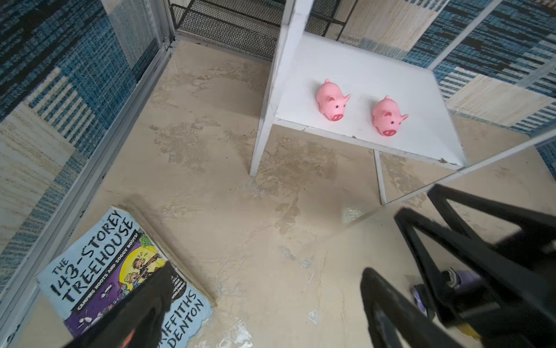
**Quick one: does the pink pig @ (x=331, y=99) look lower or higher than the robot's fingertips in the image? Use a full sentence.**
In the image, the pink pig @ (x=331, y=99) appears higher than the robot's fingertips.

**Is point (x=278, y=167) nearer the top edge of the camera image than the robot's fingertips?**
Yes.

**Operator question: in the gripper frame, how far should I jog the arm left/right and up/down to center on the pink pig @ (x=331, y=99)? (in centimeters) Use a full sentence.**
It's 8.1 centimetres to the right and 5.1 centimetres up in the gripper's frame.

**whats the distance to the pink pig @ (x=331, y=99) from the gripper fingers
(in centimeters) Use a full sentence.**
The distance from the fingertips to the pink pig @ (x=331, y=99) is 20.7 centimetres.

